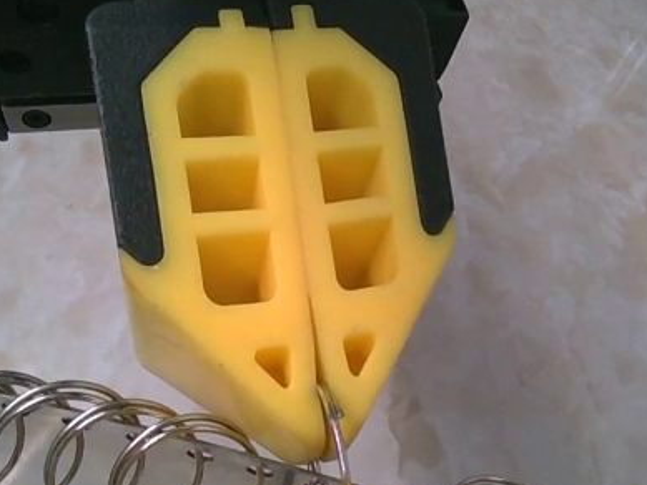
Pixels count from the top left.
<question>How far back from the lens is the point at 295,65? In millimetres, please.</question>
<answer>Approximately 101 mm</answer>
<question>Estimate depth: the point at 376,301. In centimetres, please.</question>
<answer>Approximately 9.8 cm</answer>
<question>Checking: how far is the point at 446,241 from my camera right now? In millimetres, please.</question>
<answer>Approximately 103 mm</answer>
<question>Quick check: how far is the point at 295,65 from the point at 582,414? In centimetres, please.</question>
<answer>Approximately 33.4 cm</answer>
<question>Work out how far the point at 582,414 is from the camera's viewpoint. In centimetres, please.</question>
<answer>Approximately 36.9 cm</answer>
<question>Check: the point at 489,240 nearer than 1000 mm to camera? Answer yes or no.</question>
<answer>Yes</answer>
